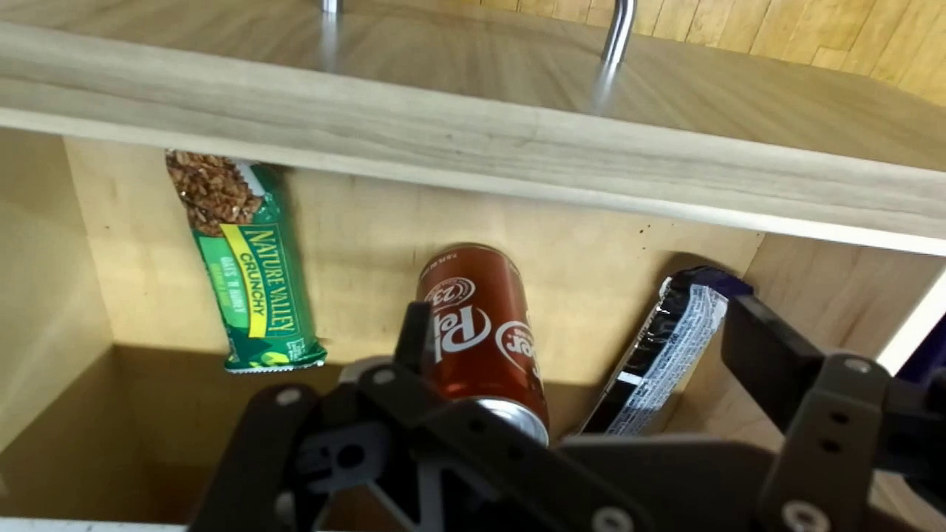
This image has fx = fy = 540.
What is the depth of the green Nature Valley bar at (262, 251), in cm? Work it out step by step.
True span ≈ 4.2 cm
Endpoints: (205, 269), (295, 242)
Apparent span = √((295 − 205)² + (269 − 242)²) = 94 px
Distance = focal length × true span / apparent span = 540 × 4.2 / 94 = 24.1 cm
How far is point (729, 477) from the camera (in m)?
0.086
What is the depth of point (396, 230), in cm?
27.1
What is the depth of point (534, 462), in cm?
8.0
